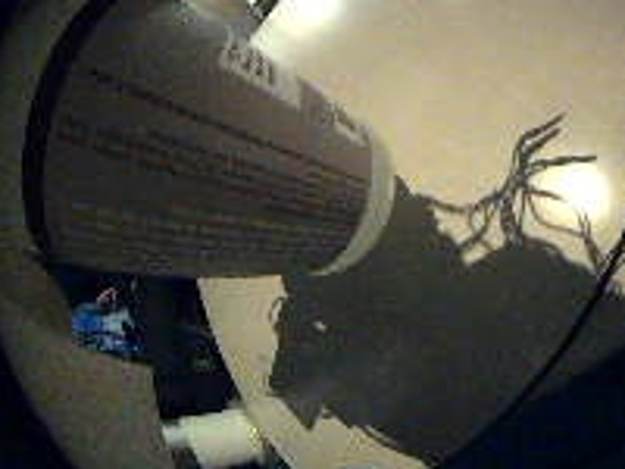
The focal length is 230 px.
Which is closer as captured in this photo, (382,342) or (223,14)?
(382,342)

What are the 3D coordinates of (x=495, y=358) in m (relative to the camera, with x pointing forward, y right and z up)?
(0.082, 0.078, -0.064)

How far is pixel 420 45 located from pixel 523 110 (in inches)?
4.28

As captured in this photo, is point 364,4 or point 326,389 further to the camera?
point 364,4

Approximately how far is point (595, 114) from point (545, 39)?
0.066 metres

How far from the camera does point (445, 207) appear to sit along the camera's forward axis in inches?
4.35

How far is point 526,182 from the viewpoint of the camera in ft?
0.249

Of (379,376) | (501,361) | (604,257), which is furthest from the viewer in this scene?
(379,376)

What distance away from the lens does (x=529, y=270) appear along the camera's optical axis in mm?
74

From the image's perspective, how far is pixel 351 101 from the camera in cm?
18.3

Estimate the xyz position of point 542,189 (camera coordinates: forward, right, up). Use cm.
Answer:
(7.0, 10.3, 1.7)

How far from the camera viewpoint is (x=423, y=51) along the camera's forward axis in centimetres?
13.0

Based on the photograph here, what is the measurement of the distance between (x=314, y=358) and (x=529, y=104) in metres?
0.224

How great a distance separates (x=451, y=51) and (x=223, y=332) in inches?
15.81

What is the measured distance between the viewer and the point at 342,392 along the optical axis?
0.506ft

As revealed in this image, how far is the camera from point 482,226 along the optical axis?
3.66 inches

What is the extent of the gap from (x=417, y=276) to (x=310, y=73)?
261 mm

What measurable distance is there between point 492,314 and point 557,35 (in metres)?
0.176

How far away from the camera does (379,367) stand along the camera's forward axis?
0.435ft

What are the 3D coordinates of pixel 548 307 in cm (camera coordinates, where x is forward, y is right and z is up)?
(6.6, 9.6, -3.9)

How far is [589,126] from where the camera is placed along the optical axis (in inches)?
1.91

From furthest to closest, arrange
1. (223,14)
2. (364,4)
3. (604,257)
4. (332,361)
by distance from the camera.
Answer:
(223,14)
(364,4)
(332,361)
(604,257)

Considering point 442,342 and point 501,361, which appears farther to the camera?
point 442,342
